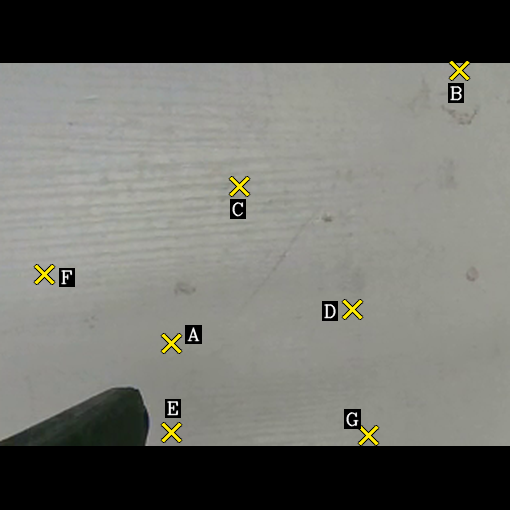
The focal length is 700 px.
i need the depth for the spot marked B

Looks like 0.333 meters.

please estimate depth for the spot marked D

I'd say 0.327 meters.

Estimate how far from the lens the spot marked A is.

The depth is 0.317 meters.

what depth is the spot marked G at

Around 0.327 meters.

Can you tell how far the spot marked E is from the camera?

Roughly 0.317 meters.

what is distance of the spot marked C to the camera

Depth: 0.321 meters.

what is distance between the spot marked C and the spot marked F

Just about 0.090 meters.

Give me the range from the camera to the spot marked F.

It's 0.312 meters away.

